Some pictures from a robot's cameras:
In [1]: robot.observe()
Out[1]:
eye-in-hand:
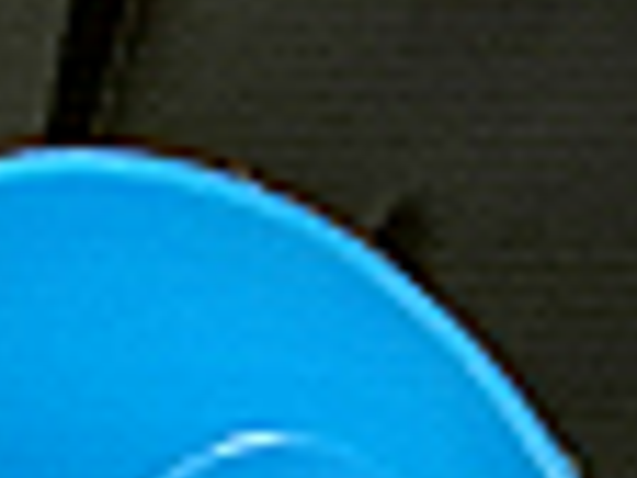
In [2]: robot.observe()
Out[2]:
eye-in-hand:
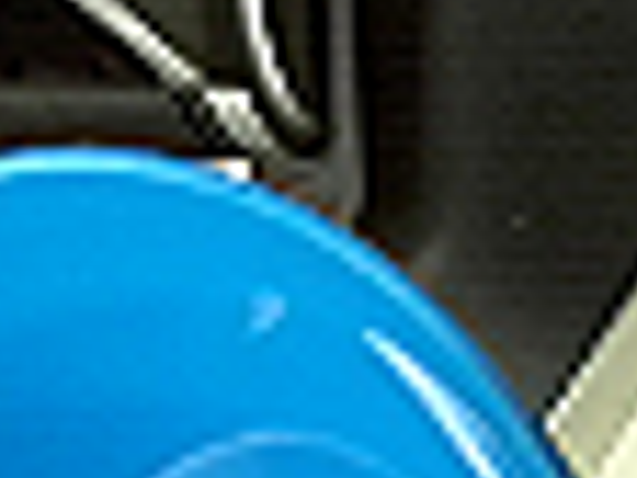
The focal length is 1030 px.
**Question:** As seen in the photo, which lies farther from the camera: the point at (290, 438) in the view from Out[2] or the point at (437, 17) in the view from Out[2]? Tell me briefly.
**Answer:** The point at (437, 17) in the view from Out[2] is the more distant one.

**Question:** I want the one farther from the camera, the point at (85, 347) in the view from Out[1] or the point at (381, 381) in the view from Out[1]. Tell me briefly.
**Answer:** The point at (85, 347) in the view from Out[1] sits farther back.

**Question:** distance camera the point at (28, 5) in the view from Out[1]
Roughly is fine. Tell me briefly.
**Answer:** Estimated at 59 cm.

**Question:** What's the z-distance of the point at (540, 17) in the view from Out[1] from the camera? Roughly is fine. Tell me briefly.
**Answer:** 45 cm.

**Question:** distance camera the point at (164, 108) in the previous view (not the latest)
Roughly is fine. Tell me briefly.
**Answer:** Approximately 58 cm.

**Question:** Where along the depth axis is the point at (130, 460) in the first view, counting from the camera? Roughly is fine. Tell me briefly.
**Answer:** The depth is 20 cm.

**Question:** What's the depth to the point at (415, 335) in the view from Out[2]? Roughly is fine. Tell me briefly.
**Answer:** Looks like 14 cm.

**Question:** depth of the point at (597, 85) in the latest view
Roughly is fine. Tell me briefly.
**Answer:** I'd say 38 cm.

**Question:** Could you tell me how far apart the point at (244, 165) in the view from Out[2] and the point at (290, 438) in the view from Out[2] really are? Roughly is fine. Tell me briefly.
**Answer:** About 22 cm.

